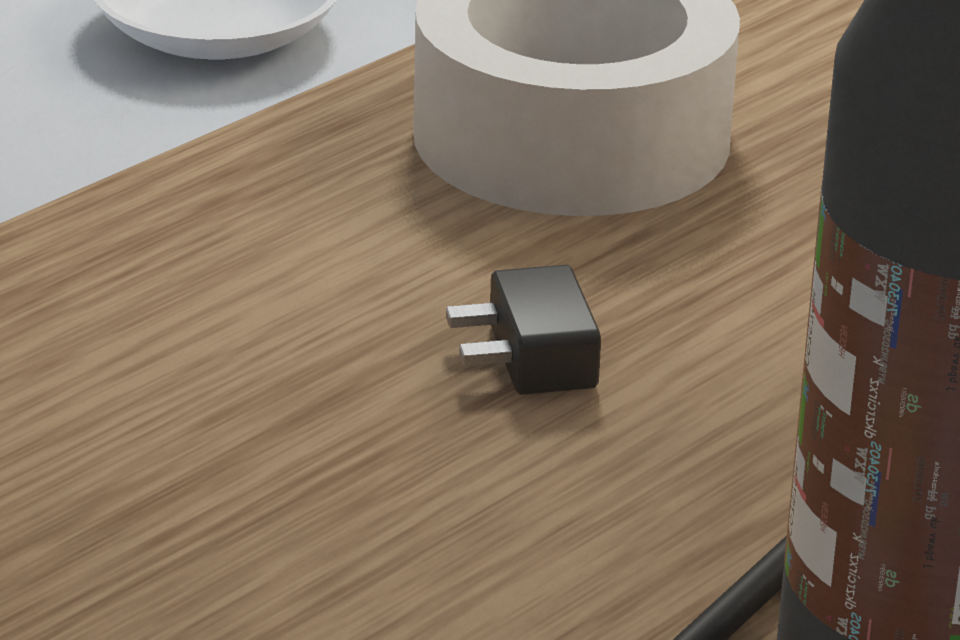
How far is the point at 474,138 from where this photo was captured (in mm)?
1002

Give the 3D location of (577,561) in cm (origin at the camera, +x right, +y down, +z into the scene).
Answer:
(2.7, 6.8, 83.8)

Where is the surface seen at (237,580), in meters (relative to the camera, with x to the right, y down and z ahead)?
(-0.067, 0.072, 0.827)

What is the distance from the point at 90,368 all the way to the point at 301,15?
243 mm

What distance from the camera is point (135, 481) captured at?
866 mm

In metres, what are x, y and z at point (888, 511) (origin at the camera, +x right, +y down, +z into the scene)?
(0.099, 0.046, 0.721)

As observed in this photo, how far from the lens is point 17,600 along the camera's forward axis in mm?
816

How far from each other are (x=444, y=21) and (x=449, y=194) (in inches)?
2.34

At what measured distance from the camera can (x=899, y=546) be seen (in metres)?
0.725

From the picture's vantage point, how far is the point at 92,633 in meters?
0.805

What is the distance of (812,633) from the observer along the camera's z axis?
0.758 metres

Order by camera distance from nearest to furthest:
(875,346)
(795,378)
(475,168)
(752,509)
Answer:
1. (875,346)
2. (752,509)
3. (795,378)
4. (475,168)

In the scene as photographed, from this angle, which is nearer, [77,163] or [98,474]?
[98,474]

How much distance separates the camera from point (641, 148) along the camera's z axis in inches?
39.15

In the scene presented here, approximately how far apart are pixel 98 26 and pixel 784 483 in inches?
14.65

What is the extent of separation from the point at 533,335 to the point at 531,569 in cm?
9.2

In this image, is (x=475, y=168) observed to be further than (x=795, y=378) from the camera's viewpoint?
Yes

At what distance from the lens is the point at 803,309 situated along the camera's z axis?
37.64 inches

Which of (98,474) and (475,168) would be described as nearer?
(98,474)

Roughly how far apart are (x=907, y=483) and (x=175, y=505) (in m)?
0.237

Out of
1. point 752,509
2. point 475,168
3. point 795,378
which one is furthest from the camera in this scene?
point 475,168

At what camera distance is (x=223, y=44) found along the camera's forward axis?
106.9 cm
